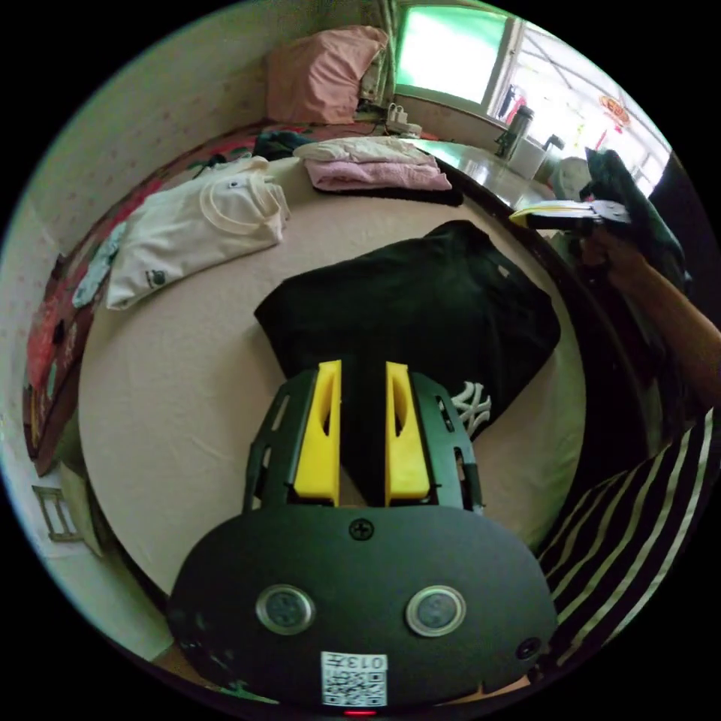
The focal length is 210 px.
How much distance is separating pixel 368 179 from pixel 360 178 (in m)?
0.017

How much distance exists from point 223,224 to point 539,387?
59.3 cm

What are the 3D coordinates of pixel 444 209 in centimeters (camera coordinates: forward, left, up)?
(37.5, -18.4, 35.2)

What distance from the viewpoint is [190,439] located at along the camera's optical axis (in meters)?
0.210

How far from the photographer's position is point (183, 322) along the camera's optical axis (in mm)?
259

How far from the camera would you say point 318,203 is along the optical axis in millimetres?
351

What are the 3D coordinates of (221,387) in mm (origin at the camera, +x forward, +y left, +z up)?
(236, 182, -28)

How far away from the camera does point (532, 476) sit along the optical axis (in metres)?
0.220

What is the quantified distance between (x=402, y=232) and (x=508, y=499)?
1.501 ft

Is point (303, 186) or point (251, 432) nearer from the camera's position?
point (251, 432)

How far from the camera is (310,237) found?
0.320 meters

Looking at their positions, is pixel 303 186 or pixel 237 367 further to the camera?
pixel 303 186

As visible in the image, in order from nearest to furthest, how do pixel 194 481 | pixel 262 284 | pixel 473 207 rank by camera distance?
1. pixel 194 481
2. pixel 262 284
3. pixel 473 207

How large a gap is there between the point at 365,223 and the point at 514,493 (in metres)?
0.499

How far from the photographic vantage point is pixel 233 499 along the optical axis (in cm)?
19.3

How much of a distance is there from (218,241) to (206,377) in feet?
0.791

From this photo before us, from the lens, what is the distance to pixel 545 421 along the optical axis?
9.64 inches

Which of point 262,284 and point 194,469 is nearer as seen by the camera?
point 194,469

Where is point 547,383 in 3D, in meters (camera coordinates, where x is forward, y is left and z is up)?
(0.262, -0.296, -0.028)

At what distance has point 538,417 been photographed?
0.805ft

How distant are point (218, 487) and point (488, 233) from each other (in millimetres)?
649

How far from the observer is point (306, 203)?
0.349 m

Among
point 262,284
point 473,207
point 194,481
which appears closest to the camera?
point 194,481
